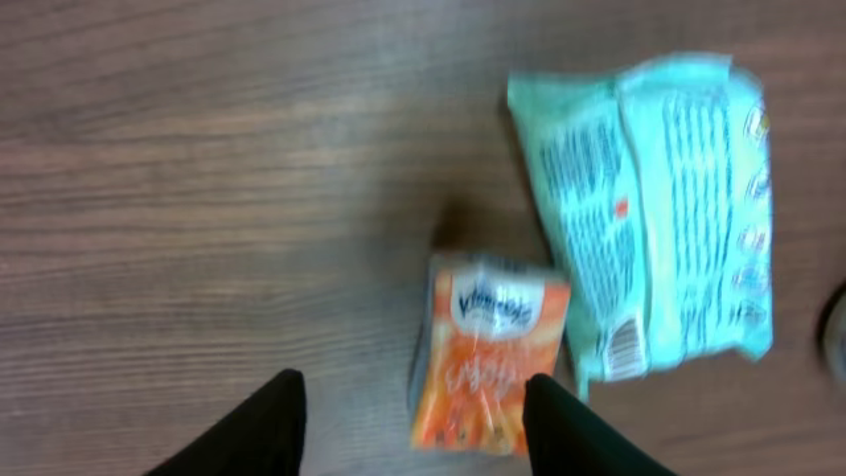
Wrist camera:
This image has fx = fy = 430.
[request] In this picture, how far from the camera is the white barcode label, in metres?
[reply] The photo places the white barcode label at a depth of 0.163 metres.
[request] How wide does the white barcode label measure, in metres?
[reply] The estimated width of the white barcode label is 0.015 metres.
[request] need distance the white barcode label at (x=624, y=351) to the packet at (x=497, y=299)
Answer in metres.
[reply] The straight-line distance between the white barcode label at (x=624, y=351) and the packet at (x=497, y=299) is 0.061 metres.
